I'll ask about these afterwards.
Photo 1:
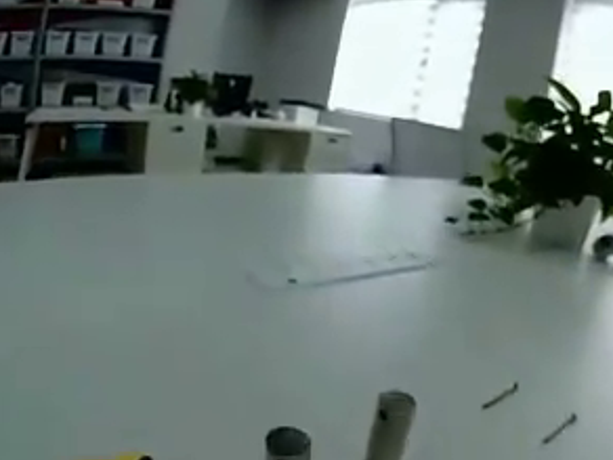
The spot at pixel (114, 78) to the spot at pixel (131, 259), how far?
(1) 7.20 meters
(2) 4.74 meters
2
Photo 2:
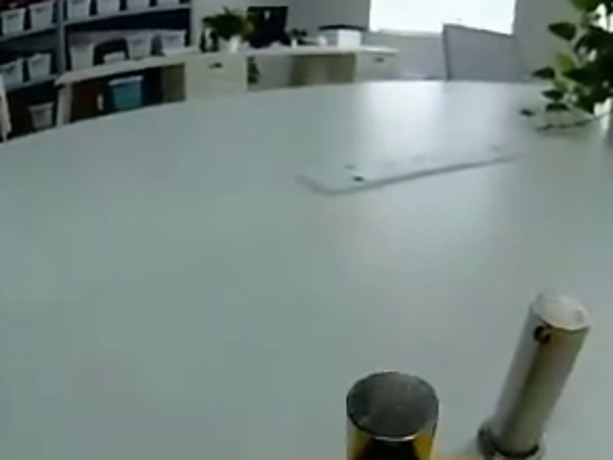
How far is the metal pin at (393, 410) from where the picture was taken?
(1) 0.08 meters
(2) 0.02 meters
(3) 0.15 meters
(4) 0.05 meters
1
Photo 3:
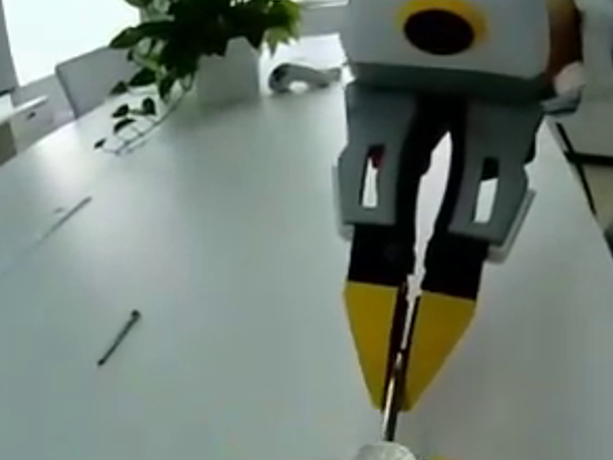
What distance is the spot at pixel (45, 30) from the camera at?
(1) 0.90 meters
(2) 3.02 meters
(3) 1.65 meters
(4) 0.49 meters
2
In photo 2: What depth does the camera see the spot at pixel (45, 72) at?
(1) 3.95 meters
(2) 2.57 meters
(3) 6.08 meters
1
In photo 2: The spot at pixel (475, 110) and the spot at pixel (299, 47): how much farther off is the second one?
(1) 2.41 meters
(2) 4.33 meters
1
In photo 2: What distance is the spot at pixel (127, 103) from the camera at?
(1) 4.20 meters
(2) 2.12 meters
1
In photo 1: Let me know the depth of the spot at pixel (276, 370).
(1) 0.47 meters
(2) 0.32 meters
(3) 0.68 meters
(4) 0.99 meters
2
